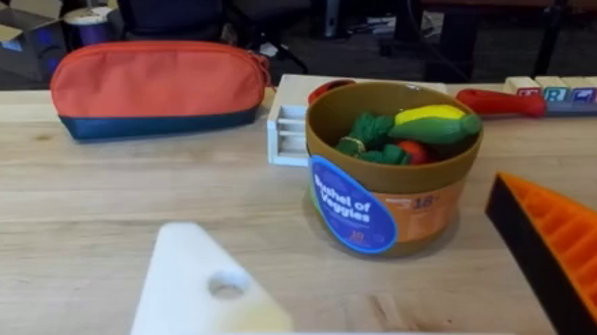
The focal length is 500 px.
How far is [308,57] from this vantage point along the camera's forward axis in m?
2.90

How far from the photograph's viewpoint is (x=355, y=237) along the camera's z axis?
1.325ft

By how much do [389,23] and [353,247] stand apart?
117.89 inches

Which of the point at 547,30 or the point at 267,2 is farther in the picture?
the point at 267,2

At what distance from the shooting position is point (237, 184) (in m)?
0.49

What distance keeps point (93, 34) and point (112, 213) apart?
2.67m

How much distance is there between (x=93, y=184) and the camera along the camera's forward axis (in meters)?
0.48

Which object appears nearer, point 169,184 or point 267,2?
point 169,184

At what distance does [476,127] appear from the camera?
39.0 cm

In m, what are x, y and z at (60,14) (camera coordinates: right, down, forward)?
(-1.376, -0.887, 2.786)

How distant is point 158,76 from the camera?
539mm

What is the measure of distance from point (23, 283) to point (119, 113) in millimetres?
221

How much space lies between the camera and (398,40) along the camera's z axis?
9.314 ft

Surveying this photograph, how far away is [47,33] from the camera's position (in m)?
2.72

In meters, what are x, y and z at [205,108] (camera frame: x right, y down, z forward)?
(-0.106, -0.067, 0.555)

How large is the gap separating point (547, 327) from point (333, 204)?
17.3 cm

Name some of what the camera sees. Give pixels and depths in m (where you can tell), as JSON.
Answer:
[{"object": "red pouch", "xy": [161, 85], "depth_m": 0.541}, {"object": "bare white holder", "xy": [203, 296]}, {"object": "yellow bucket", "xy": [387, 202], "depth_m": 0.369}]

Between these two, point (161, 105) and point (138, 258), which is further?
point (161, 105)
